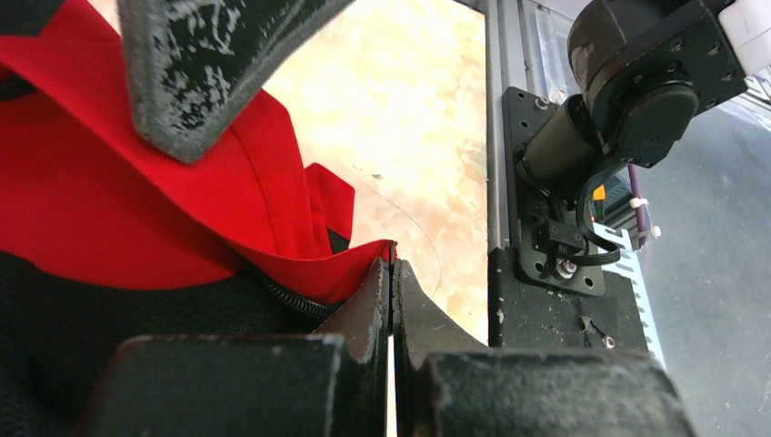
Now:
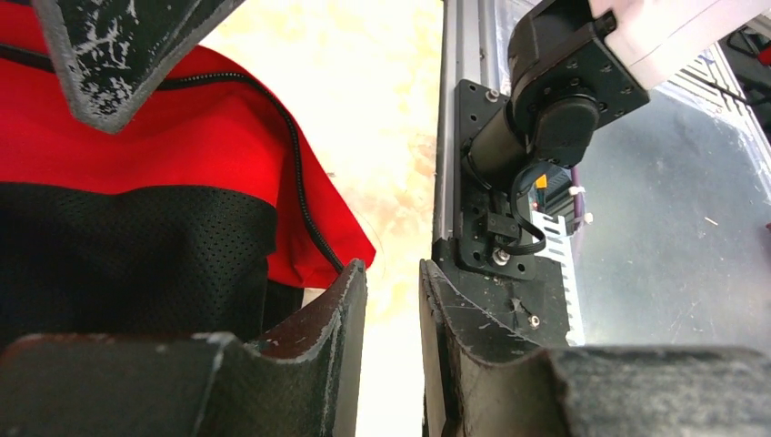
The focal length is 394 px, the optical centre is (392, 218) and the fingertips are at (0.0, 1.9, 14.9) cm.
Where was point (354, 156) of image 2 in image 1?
[400, 158]
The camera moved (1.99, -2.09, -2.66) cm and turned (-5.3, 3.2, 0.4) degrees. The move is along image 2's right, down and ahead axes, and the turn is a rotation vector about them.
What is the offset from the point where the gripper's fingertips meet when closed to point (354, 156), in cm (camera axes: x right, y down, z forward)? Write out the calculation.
In image 1: (400, 158)
Lens distortion: small
With the camera's turn undone = (400, 158) rotated by (5.3, -3.2, -0.4) degrees = (377, 120)
Shift in y = 120 - 156 = -36 px
Pixels from centre = 120 - 218 = -98 px
Depth = (focal length × move down - pixels from centre × move ahead) / shift = (394 × (-2.09) - (-98) × (-2.66)) / (-36) = (-823.46 - 260.68) / (-36) = -1084.14 / (-36) = 30.1 cm
Right of the camera = (x - centre x) × depth / focal length = (354 - 392) × 30.1 / 394 = -2.9 cm
Down from the camera = (y - centre y) × depth / focal length = (156 - 218) × 30.1 / 394 = -4.7 cm
Offset = (right, down, depth) - fingertips = (-2.9, -4.7, 30.1) - (0.0, 1.9, 14.9) = (-2.9, -6.6, 15.2) cm
Between the fingers? no
